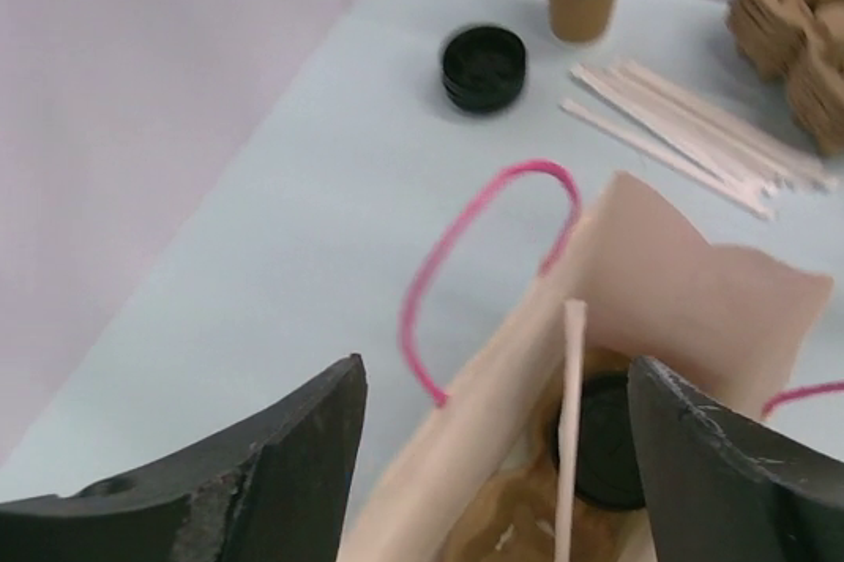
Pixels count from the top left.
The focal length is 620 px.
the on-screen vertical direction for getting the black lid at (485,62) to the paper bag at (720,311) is down
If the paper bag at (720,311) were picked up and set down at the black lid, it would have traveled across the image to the left.
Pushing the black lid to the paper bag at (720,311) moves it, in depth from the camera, closer
